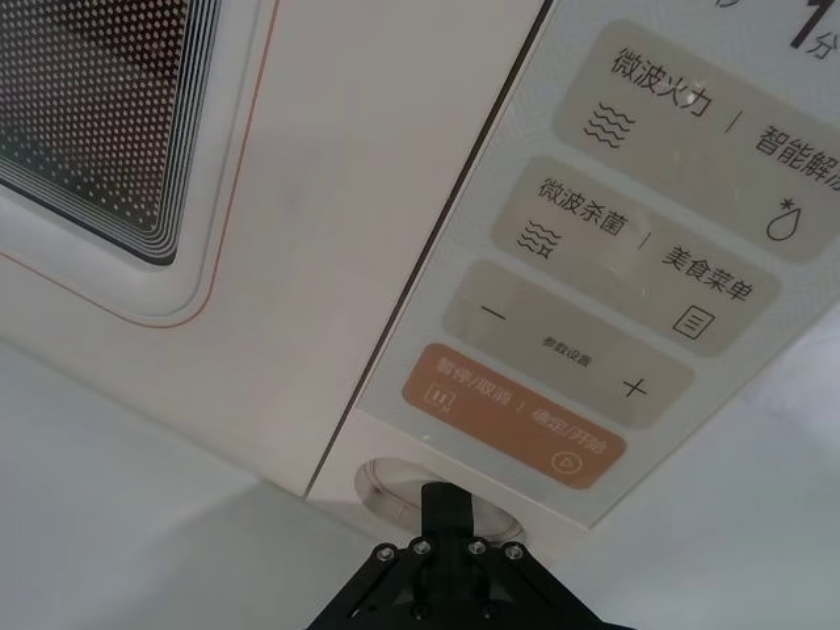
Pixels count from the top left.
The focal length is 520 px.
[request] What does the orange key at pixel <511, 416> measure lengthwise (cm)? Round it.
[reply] I'd guess 6 centimetres.
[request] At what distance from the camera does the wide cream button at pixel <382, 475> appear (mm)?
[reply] Approximately 164 millimetres.
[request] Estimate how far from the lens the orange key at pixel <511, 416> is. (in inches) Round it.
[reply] Roughly 5 inches from the viewpoint.
